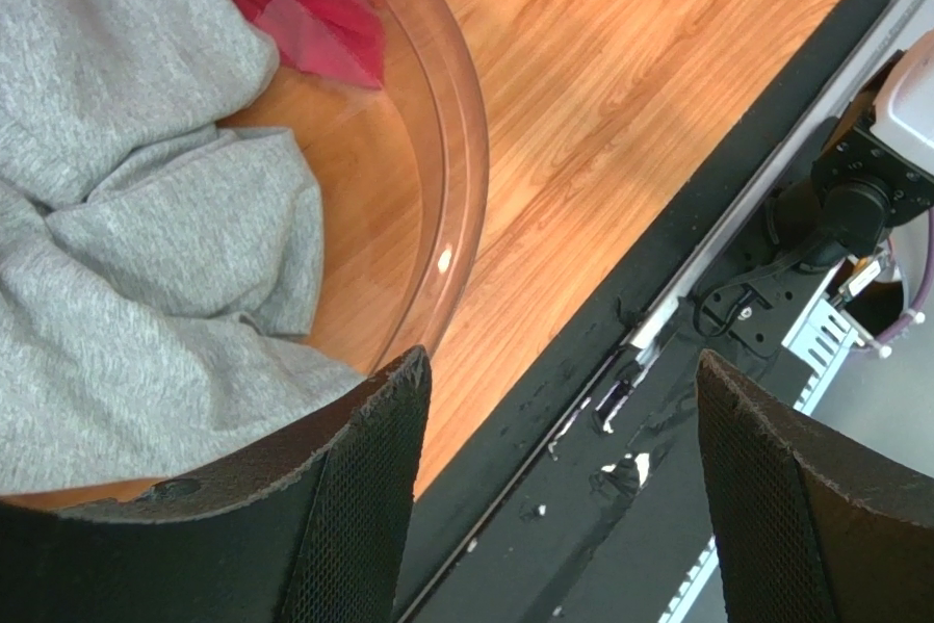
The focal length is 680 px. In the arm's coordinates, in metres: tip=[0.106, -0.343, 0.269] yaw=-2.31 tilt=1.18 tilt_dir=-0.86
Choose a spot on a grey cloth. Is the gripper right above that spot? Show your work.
Grey cloth: pixel (105, 223)
Spot straight below the gripper: (435, 435)
Error right in the picture ~ -0.145 m
Error up in the picture ~ 0.070 m
Picture right, in the arm's axes = (cos(yaw), sin(yaw)) = (cos(-2.31), sin(-2.31)) = (-0.674, -0.739)
Picture up, in the arm's axes = (-sin(yaw), cos(yaw)) = (0.739, -0.674)
Move = error right * picture right + error up * picture up = -0.145 * (-0.674, -0.739) + 0.070 * (0.739, -0.674) = (0.149, 0.060) m
Goal = tip + move = (0.106, -0.343) + (0.149, 0.060) = (0.255, -0.283) m
Length of the move = sqrt(0.149**2 + 0.060**2) = 0.161 m
Lined up (within 0.02 m)? 0.161 >= 0.02, so no
